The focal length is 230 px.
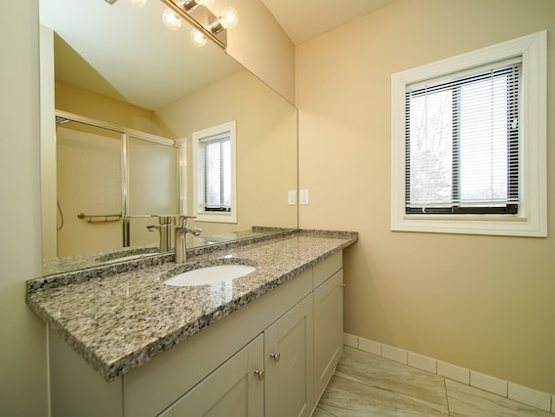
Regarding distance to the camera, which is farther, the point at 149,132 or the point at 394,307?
the point at 394,307

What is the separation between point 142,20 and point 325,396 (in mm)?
2119

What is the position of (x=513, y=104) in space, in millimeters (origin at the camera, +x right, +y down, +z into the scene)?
(1341, -593, 1295)

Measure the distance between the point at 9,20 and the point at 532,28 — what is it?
2.25 m

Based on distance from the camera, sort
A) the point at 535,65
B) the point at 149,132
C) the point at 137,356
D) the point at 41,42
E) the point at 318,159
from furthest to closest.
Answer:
the point at 318,159 > the point at 535,65 > the point at 149,132 > the point at 41,42 > the point at 137,356

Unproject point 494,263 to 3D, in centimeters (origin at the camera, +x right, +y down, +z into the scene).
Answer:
(127, 32, 133)

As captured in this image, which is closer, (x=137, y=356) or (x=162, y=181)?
(x=137, y=356)

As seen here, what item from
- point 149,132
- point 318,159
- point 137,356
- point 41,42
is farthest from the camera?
point 318,159

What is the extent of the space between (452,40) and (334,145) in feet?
3.05

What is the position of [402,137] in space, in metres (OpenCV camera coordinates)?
(0.86, -0.49, 1.56)

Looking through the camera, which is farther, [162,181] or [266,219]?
[266,219]

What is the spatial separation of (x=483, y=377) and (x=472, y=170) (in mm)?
1244

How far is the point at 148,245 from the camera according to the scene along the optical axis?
103cm

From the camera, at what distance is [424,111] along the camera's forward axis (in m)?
1.54

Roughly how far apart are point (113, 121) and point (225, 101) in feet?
2.33

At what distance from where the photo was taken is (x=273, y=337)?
0.83 meters

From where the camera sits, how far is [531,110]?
1220 mm

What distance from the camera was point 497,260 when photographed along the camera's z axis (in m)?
1.32

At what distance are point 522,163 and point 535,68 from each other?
0.50m

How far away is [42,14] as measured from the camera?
2.31ft

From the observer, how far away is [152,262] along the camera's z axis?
0.99 meters

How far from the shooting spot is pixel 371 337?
67.3 inches

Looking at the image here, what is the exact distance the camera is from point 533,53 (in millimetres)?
1215
